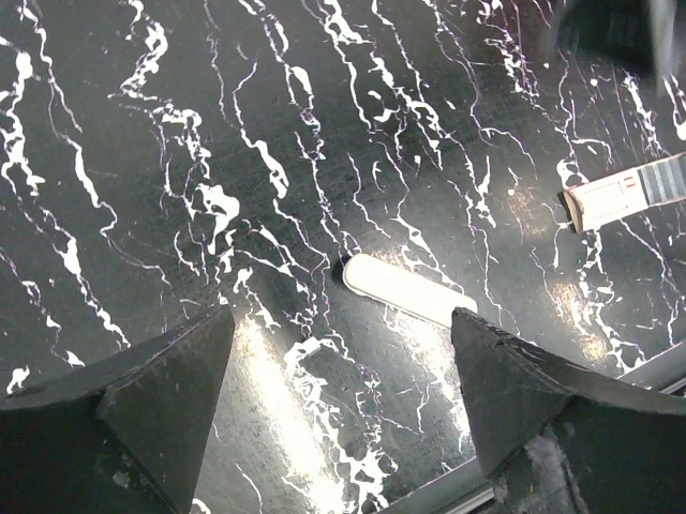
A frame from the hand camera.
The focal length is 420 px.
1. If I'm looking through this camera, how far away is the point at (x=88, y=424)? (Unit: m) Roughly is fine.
about 0.07 metres
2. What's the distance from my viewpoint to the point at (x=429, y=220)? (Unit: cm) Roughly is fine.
about 37 centimetres
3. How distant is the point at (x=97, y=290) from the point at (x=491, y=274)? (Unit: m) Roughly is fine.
about 0.33 metres
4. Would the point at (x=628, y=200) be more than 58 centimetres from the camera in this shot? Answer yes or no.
no
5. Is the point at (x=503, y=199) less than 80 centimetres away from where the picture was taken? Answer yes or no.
yes
